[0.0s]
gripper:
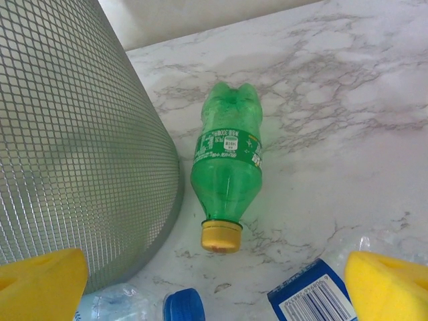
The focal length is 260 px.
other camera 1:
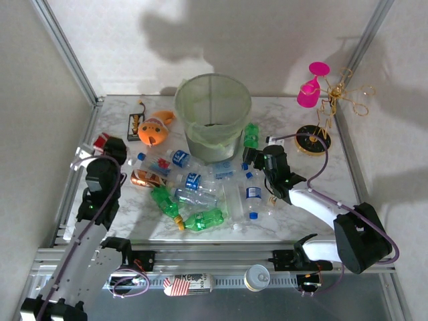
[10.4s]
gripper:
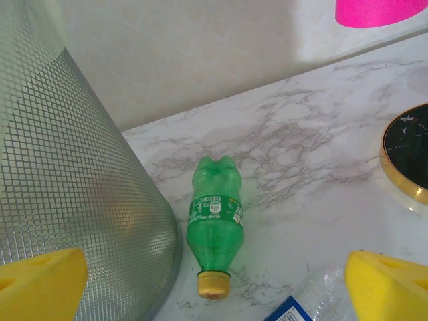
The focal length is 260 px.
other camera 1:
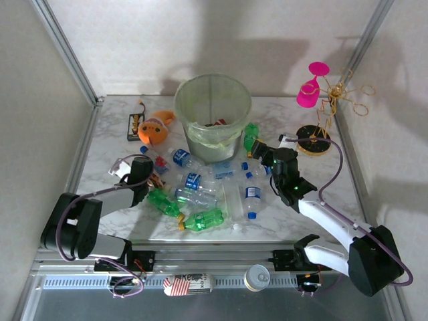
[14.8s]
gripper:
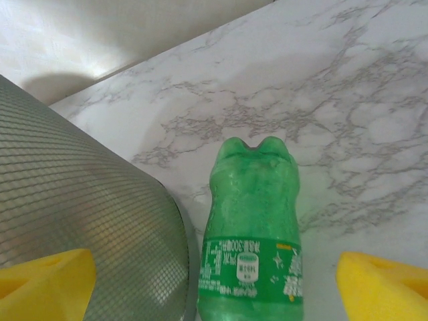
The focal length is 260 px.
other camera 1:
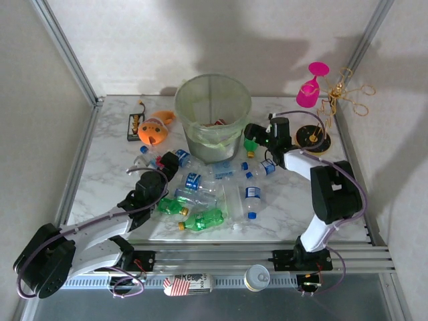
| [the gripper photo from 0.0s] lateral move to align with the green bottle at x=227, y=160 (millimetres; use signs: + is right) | +9 |
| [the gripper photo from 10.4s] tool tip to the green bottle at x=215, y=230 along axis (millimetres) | 137 |
